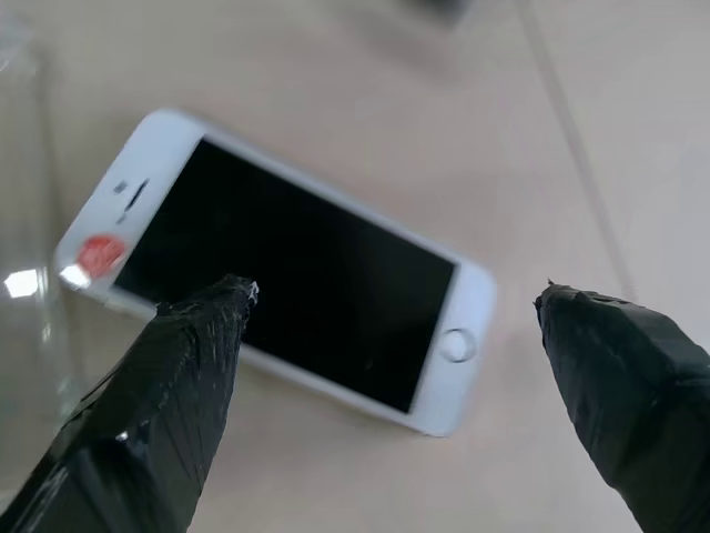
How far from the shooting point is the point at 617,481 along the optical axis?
0.070 meters

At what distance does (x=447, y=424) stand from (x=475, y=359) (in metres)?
0.022

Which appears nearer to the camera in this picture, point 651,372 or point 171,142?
point 651,372

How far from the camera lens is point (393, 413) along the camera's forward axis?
0.403ft

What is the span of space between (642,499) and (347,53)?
0.148 m

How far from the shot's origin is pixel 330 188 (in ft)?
0.452

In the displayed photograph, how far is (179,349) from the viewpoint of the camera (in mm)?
65

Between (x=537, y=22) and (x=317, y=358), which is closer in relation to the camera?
(x=317, y=358)

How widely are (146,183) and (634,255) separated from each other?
174 mm

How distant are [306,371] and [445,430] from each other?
4.4 cm

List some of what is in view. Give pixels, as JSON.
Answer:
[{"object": "white smartphone", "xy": [290, 273]}]

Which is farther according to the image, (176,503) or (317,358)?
(317,358)

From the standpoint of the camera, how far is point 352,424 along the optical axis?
12.2 centimetres

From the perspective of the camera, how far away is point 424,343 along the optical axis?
133mm

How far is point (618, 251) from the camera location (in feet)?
0.546

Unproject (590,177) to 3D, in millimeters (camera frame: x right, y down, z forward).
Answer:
(96, -35, 172)

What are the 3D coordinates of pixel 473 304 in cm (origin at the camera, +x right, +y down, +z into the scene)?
(4.0, 1.2, 14.1)

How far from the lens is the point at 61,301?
4.37 inches
